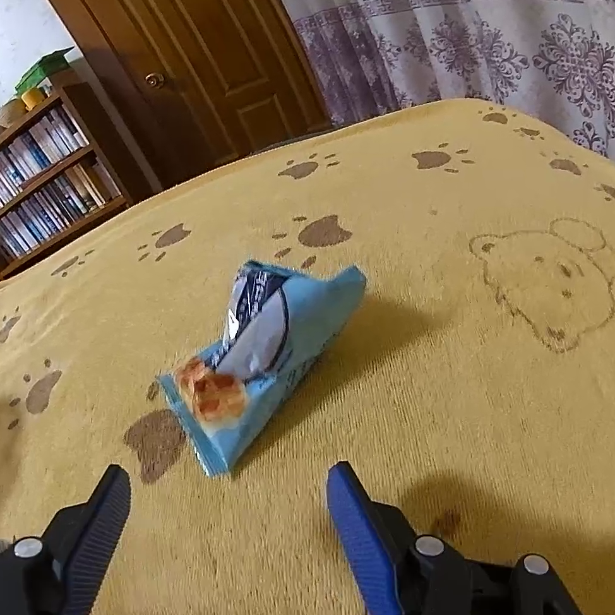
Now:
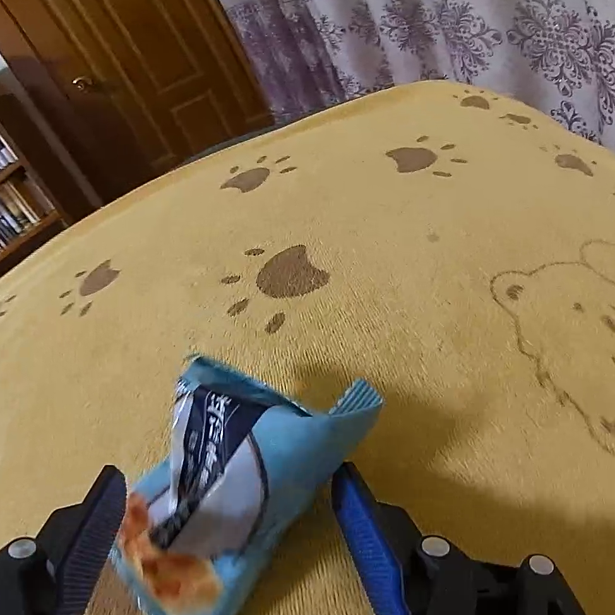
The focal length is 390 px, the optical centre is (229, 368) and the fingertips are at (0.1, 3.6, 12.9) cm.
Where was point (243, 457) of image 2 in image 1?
[274, 301]
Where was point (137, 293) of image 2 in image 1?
[204, 245]
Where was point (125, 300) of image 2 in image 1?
[194, 250]
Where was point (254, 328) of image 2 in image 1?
[293, 264]
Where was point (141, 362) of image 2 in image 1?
[204, 290]
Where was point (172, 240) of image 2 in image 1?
[235, 210]
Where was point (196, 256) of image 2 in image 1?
[253, 220]
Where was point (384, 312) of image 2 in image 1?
[387, 257]
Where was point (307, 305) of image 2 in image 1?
[333, 252]
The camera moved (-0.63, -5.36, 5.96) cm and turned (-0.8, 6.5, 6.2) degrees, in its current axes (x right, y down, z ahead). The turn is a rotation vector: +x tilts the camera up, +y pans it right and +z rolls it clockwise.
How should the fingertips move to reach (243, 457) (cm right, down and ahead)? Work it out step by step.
In image 1: (274, 301)
Lens distortion: small
Corrected for the turn = (274, 301) rotated by (0.8, -6.5, -6.2) degrees = (222, 294)
Disparity in y = 294 - 457 = -163 px
Pixels from centre = 294 - 368 = -74 px
Depth = (focal length * move down - pixels from centre * move ahead) / disparity = (390 * (-5.36) - (-74) * 5.96) / (-163) = (-2090.4 - (-441.04)) / (-163) = -1649.36 / (-163) = 10.1 cm
Right of the camera = (x - centre x) * depth / focal length = (243 - 229) * 10.1 / 390 = 0.4 cm
Down from the camera = (y - centre y) * depth / focal length = (457 - 368) * 10.1 / 390 = 2.3 cm
From the fingertips = (right, down, depth) - fingertips = (0.4, 2.3, 10.1) - (0.1, 3.6, 12.9) = (0.3, -1.3, -2.8) cm
Between the fingers? no
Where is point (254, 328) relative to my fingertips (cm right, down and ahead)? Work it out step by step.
In image 1: (293, 264)
Lens distortion: small
Corrected for the turn = (293, 264) rotated by (0.8, -6.5, -6.2) degrees = (237, 255)
Disparity in y = 255 - 328 = -73 px
Pixels from centre = 255 - 368 = -113 px
Depth = (focal length * move down - pixels from centre * move ahead) / disparity = (390 * (-5.36) - (-113) * 5.96) / (-73) = (-2090.4 - (-673.48)) / (-73) = -1416.92 / (-73) = 19.4 cm
Right of the camera = (x - centre x) * depth / focal length = (254 - 229) * 19.4 / 390 = 1.2 cm
Down from the camera = (y - centre y) * depth / focal length = (328 - 368) * 19.4 / 390 = -2.0 cm
From the fingertips = (right, down, depth) - fingertips = (1.2, -2.0, 19.4) - (0.1, 3.6, 12.9) = (1.1, -5.6, 6.5) cm
Between the fingers? no
